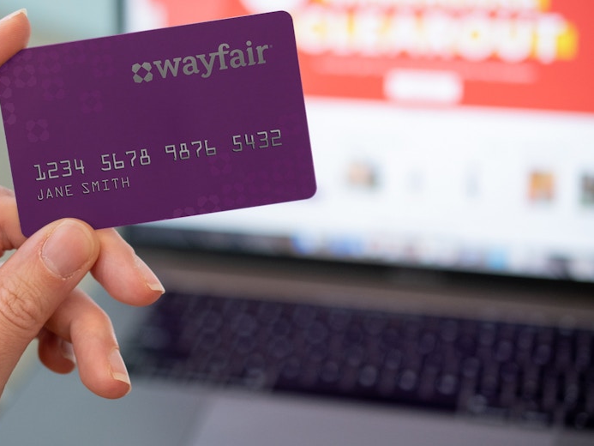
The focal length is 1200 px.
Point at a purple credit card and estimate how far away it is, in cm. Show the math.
Pixel: (159, 123)
Edge pixels: (7, 141), (303, 105)
Size in pixels = sqrt((303 - 7)**2 + (141 - 105)**2) = 298 px
Physical size ~ 8.5 cm
Depth = focal length * physical size / size in pixels = 1200 * 8.5 / 298 = 34.2 cm
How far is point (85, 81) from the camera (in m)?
0.340
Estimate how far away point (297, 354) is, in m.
0.507
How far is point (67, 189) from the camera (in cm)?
34.7
